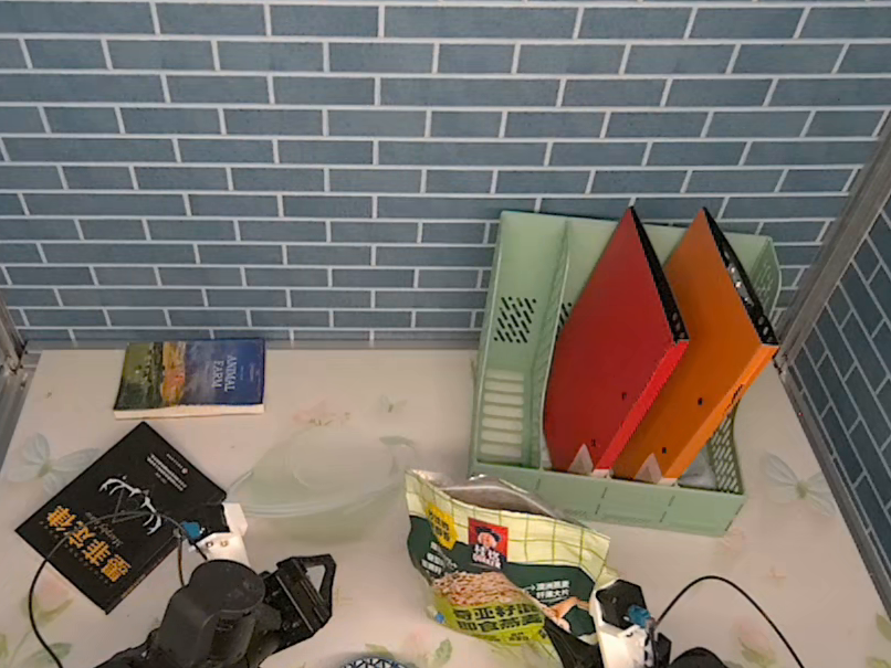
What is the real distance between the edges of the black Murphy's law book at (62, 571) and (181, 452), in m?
0.20
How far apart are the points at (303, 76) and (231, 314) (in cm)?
39.2
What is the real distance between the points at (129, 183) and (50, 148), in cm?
10.2
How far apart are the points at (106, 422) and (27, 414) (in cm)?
11.8
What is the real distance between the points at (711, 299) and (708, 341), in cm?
4.6
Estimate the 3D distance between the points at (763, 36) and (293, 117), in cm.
54.0
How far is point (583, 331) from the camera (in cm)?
107.1
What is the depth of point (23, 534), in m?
0.97
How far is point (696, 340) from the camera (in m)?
0.88
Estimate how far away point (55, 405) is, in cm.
116.5
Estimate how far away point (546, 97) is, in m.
0.96
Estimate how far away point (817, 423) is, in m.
1.21
